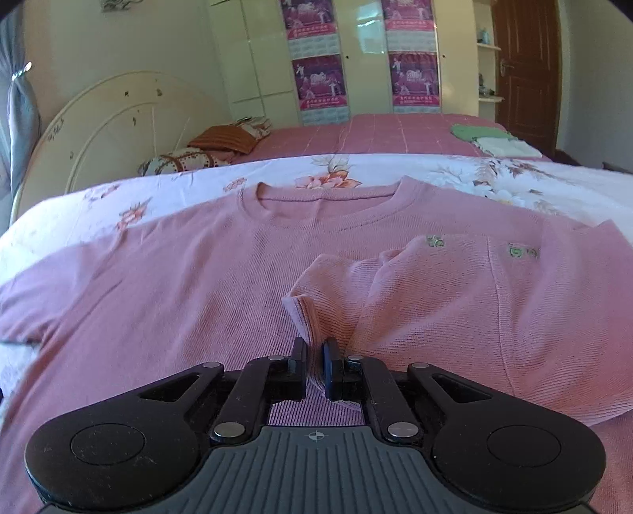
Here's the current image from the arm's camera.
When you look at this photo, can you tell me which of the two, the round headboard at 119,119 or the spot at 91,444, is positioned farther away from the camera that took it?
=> The round headboard at 119,119.
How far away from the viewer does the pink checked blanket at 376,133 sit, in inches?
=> 51.1 in.
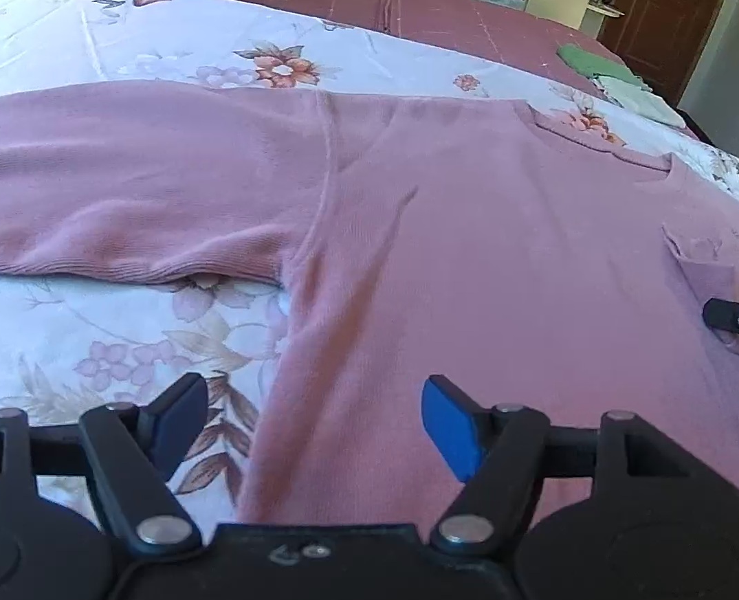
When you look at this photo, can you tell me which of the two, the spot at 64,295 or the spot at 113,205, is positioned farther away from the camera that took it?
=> The spot at 113,205.
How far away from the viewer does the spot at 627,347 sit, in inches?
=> 10.0 in.
